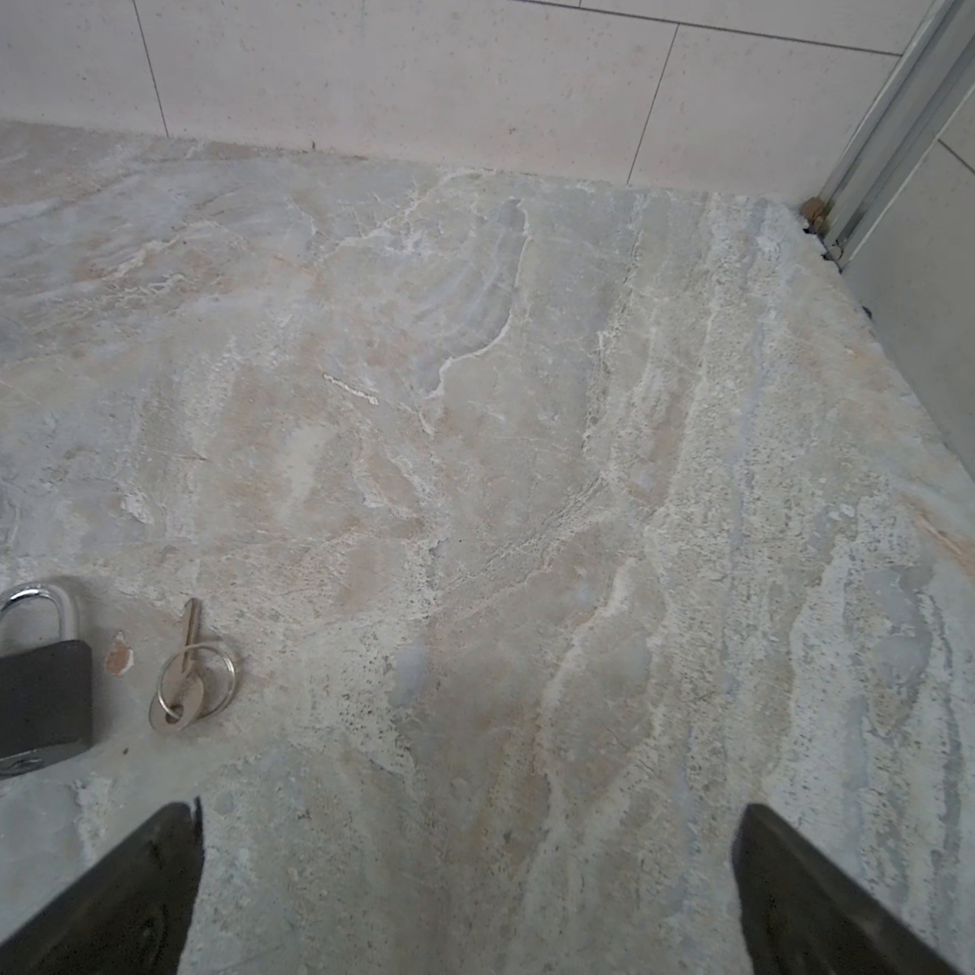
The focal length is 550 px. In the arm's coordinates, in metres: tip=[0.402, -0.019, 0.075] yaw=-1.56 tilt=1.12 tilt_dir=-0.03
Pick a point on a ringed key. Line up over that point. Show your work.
Ringed key: at (193, 668)
Spot straight below the gripper: (422, 885)
Offset right in the picture ≈ -0.070 m
Offset up in the picture ≈ 0.051 m
Picture right, in the arm's axes = (cos(yaw), sin(yaw)) = (cos(-1.56), sin(-1.56)) = (0.011, -1.000)
Picture up, in the arm's axes = (-sin(yaw), cos(yaw)) = (1.000, 0.011)
Move = offset right × picture right + offset up × picture up = -0.070 × (0.011, -1.000) + 0.051 × (1.000, 0.011) = (0.050, 0.071) m
Target = tip + move = (0.402, -0.019) + (0.050, 0.071) = (0.452, 0.052) m
Distance to move = √(0.050² + 0.071²) = 0.087 m
Already lined up (within 0.02 m)? 0.087 ≥ 0.02, so no
